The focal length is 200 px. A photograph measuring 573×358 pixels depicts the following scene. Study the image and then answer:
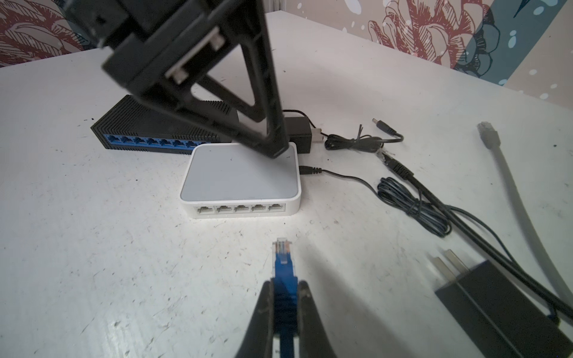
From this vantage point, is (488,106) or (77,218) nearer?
(77,218)

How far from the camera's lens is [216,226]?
17.4 cm

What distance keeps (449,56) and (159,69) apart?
544 mm

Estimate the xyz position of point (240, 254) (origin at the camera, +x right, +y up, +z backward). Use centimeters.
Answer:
(-3.6, -5.8, -15.9)

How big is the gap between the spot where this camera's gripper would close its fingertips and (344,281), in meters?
0.073

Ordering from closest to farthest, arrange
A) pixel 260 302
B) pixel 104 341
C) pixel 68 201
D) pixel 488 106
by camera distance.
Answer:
pixel 260 302 < pixel 104 341 < pixel 68 201 < pixel 488 106

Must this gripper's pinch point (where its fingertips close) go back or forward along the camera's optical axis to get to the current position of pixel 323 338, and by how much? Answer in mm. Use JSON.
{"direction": "back", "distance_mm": 32}

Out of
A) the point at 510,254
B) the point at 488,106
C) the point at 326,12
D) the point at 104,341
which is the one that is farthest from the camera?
the point at 326,12

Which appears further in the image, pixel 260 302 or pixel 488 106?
pixel 488 106

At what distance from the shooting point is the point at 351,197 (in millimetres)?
195

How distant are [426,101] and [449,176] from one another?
5.91 inches

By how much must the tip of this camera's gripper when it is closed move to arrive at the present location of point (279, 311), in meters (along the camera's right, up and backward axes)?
(-0.002, -0.005, 0.007)

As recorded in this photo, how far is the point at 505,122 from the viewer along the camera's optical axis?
27.8 centimetres

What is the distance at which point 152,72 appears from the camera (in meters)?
0.078

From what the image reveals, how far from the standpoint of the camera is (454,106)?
0.992 ft

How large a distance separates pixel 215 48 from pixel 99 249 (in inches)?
6.88

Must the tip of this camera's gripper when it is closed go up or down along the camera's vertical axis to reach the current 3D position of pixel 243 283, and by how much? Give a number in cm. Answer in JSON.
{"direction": "down", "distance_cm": 2.3}

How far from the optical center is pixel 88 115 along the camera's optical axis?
27.0cm

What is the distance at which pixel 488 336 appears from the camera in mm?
118

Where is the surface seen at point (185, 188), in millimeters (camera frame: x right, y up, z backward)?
(-84, -10, -170)

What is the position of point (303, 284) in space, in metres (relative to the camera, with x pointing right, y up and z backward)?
(0.008, -0.045, -0.088)

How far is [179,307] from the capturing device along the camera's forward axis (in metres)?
0.136

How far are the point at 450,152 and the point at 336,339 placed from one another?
232mm

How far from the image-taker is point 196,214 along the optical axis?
0.571ft

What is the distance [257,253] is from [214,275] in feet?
0.113

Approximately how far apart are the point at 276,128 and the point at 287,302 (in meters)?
0.085

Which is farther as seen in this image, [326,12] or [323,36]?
[326,12]
